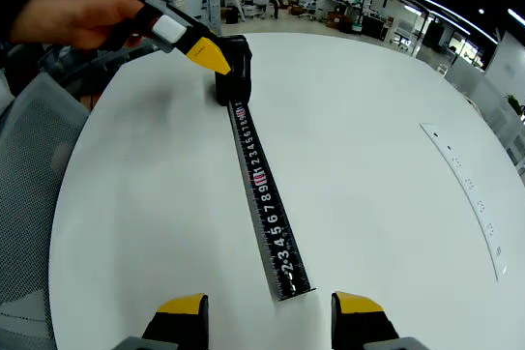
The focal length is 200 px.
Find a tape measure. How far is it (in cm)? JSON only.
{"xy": [282, 262], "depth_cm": 14.1}
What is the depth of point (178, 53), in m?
0.351
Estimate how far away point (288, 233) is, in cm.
15.0
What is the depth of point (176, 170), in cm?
19.1
